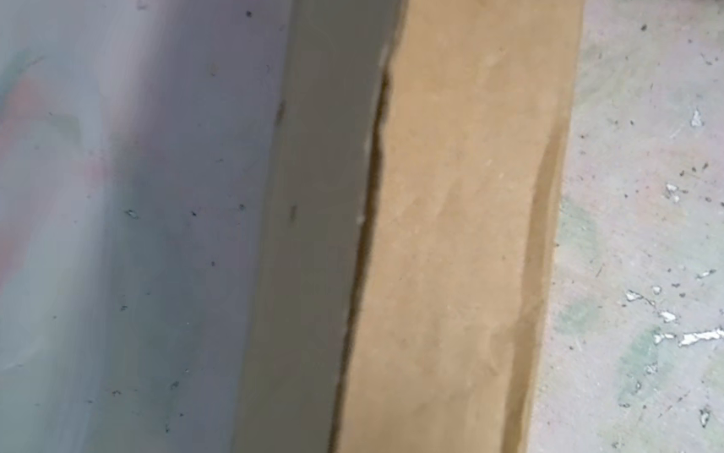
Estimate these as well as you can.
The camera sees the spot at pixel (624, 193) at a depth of 27.0 cm.
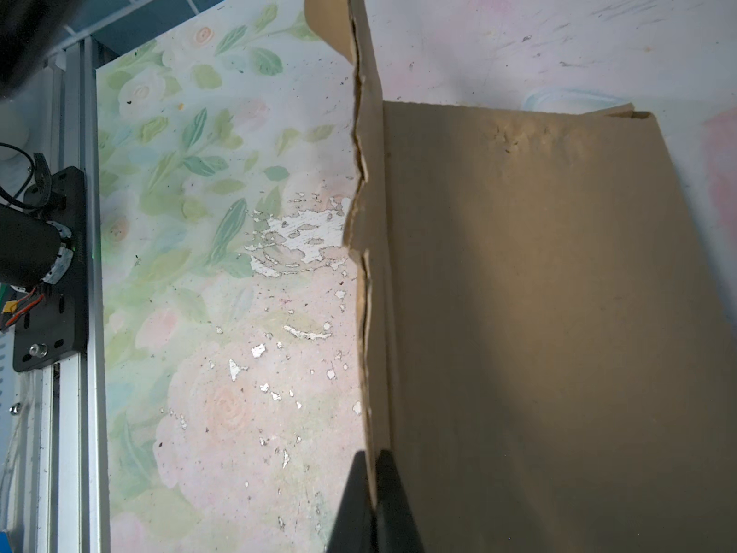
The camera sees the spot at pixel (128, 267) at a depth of 30.3 cm.
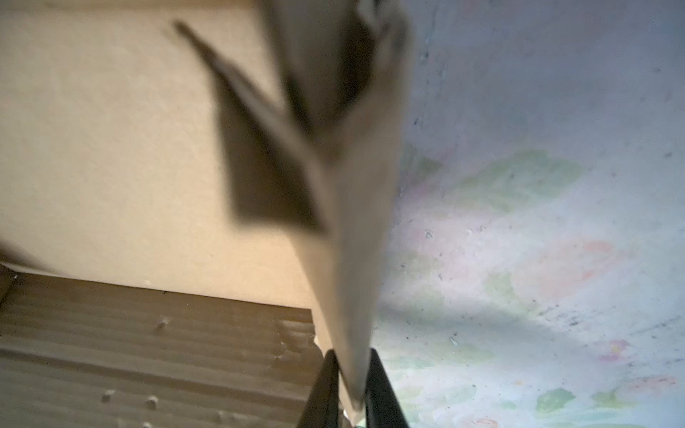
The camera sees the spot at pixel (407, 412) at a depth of 26.9 cm.
